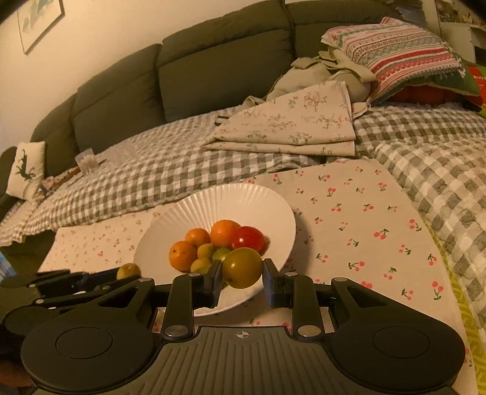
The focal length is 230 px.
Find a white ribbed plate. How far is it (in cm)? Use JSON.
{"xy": [252, 204], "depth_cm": 31.4}
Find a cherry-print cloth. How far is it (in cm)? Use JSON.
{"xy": [360, 229], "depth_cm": 24.3}
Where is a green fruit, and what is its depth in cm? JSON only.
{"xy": [206, 250], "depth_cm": 27.0}
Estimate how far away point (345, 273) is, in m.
0.216
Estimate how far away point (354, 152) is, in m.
0.340
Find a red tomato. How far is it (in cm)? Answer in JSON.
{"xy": [245, 236], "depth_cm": 24.6}
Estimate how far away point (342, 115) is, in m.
0.392
